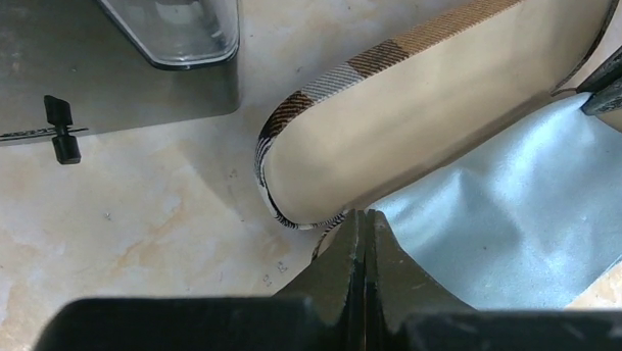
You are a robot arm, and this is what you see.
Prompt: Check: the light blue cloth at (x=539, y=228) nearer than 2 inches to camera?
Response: Nope

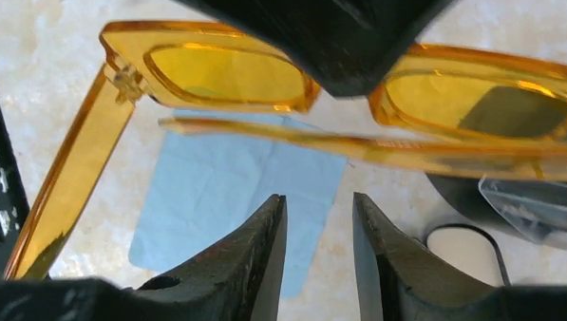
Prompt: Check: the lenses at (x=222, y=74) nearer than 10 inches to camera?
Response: Yep

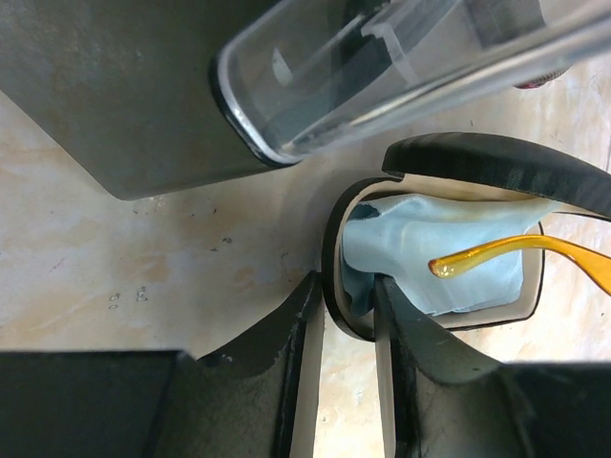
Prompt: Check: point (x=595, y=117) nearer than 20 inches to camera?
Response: Yep

